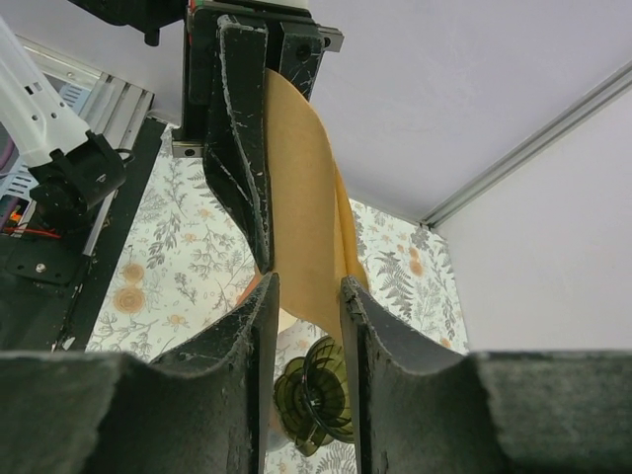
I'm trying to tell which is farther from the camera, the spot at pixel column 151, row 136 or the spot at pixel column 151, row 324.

The spot at pixel column 151, row 136

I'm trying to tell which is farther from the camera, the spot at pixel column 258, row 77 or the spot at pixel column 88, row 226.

The spot at pixel column 88, row 226

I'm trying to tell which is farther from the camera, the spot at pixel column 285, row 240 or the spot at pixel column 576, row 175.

The spot at pixel column 576, row 175

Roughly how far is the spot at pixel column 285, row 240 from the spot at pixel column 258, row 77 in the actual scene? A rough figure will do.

Approximately 8 cm

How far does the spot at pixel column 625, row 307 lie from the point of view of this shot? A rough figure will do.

Approximately 60 cm

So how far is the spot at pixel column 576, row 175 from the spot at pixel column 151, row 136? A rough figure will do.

Approximately 79 cm

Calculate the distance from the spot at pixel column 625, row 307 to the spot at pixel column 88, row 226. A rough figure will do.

Approximately 81 cm

